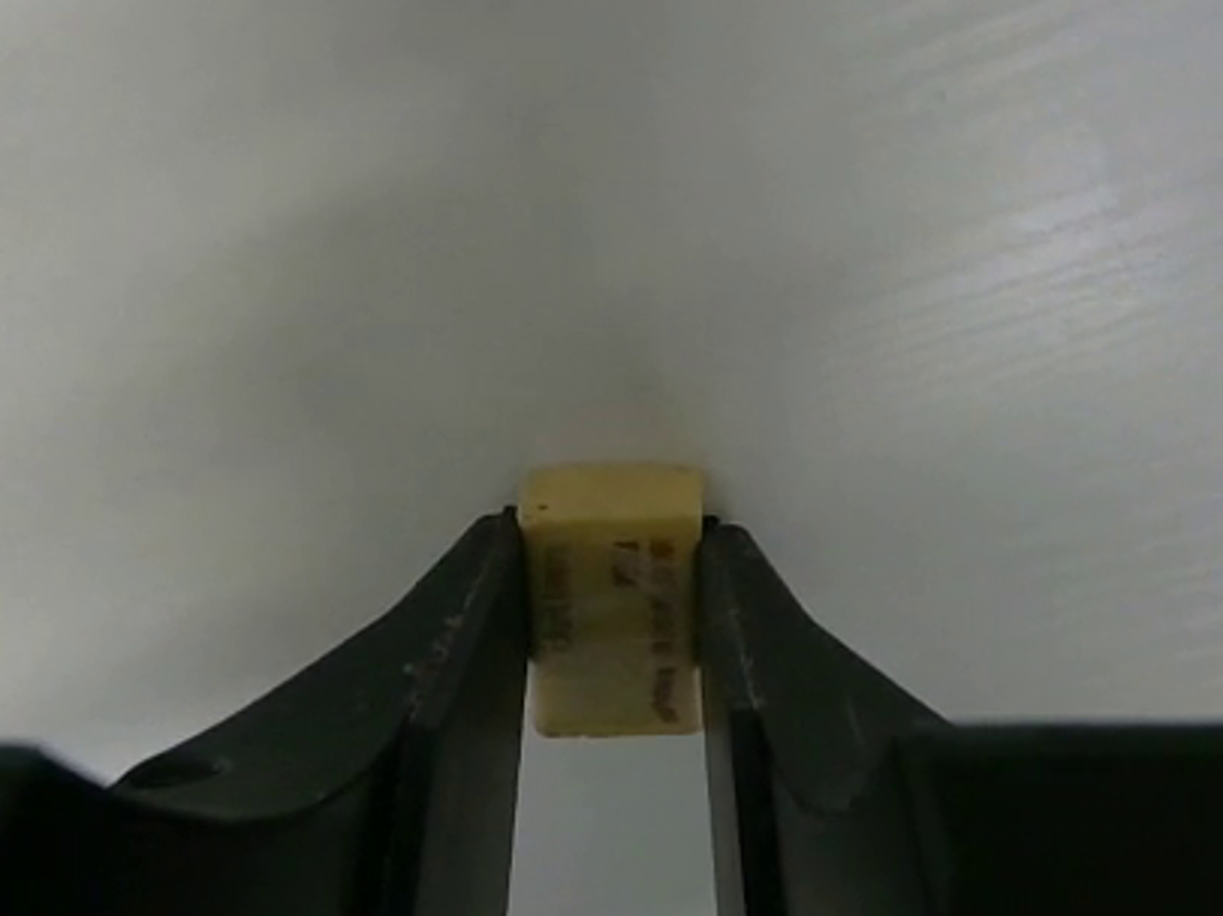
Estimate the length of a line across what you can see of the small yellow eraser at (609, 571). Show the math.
Real size: about 3.4 cm
Opposite edges: (609, 465), (609, 736)
Apparent size = 736 - 465 = 271 px
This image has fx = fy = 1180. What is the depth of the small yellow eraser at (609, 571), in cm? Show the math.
Depth = focal length * real size / apparent size = 1180 * 3.4 / 271 = 14.8 cm
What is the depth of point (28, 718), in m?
0.167
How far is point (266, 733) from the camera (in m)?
0.081
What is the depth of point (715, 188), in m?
0.134
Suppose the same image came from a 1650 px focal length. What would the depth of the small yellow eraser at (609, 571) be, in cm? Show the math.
Depth = focal length * real size / apparent size = 1650 * 3.4 / 271 = 20.7 cm
